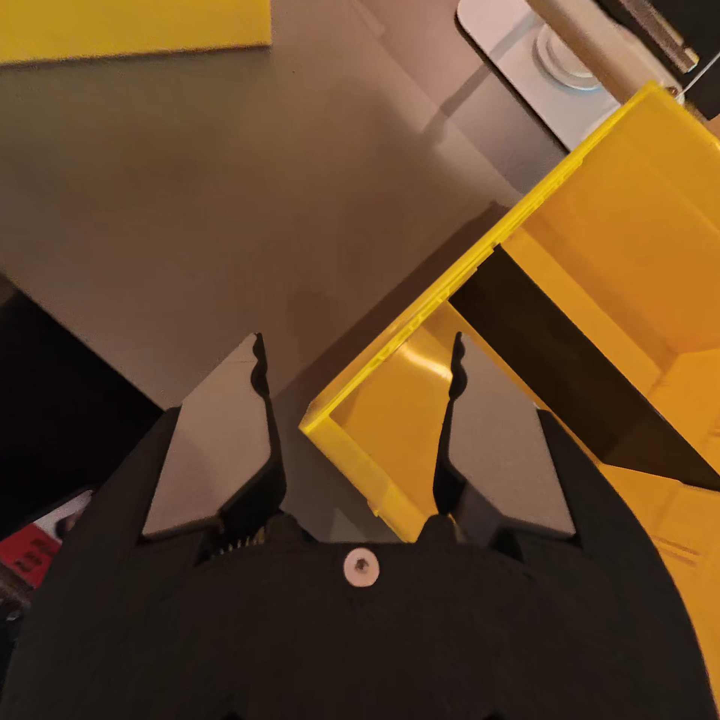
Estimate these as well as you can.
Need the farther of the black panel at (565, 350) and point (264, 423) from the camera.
The black panel at (565, 350).
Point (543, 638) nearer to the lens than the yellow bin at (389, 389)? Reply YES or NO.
YES.
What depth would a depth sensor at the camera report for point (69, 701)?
Roughly 3.9 cm.
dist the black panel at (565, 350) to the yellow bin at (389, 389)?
Roughly 11.9 cm in a straight line.
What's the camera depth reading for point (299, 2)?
27.9 cm, roughly.
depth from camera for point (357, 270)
Roughly 24.3 cm.
